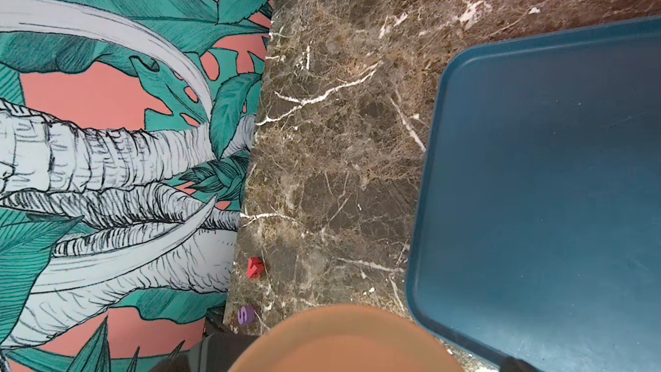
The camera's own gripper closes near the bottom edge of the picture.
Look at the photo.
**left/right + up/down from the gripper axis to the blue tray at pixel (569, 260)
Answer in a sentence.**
Move 0.18 metres right and 0.08 metres down.

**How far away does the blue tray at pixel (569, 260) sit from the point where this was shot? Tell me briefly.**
0.26 metres from the camera.

